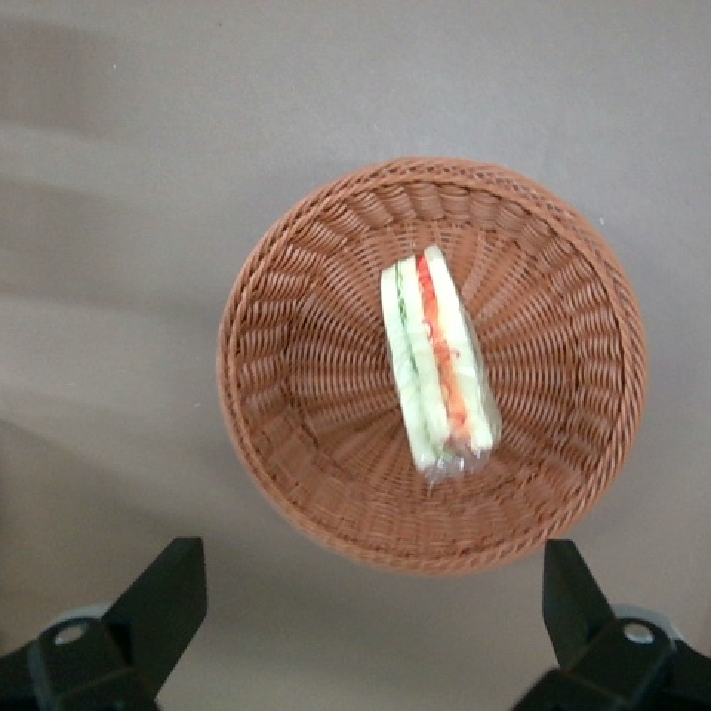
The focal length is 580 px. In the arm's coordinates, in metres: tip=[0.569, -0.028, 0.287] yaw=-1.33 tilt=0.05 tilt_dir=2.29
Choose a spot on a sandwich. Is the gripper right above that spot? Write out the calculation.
Sandwich: pixel (442, 371)
Where the gripper would land: (413, 394)
Offset right in the image ≈ 0.017 m
Offset up in the image ≈ 0.013 m
Image right, in the arm's axes = (cos(yaw), sin(yaw)) = (cos(-1.33), sin(-1.33)) = (0.238, -0.971)
Image up, in the arm's axes = (-sin(yaw), cos(yaw)) = (0.971, 0.238)
Move = offset right × image right + offset up × image up = 0.017 × (0.238, -0.971) + 0.013 × (0.971, 0.238) = (0.017, -0.013) m
Target = tip + move = (0.569, -0.028) + (0.017, -0.013) = (0.586, -0.041) m
Distance to move = √(0.017² + (-0.013)²) = 0.021 m
Lined up (within 0.02 m)? 0.021 ≥ 0.02, so no
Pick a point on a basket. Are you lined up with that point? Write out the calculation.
Basket: pixel (299, 371)
Where the gripper would land: (413, 394)
Offset right in the image ≈ -0.093 m
Offset up in the image ≈ -0.006 m, ignoring height (the point only appears above the landing spot because of the viewpoint)
Image right, in the arm's axes = (cos(yaw), sin(yaw)) = (cos(-1.33), sin(-1.33)) = (0.238, -0.971)
Image up, in the arm's axes = (-sin(yaw), cos(yaw)) = (0.971, 0.238)
Move = offset right × image right + offset up × image up = -0.093 × (0.238, -0.971) + (-0.006) × (0.971, 0.238) = (-0.028, 0.089) m
Target = tip + move = (0.569, -0.028) + (-0.028, 0.089) = (0.541, 0.061) m
Distance to move = √((-0.028)² + 0.089²) = 0.093 m
Lined up (within 0.02 m)? 0.093 ≥ 0.02, so no
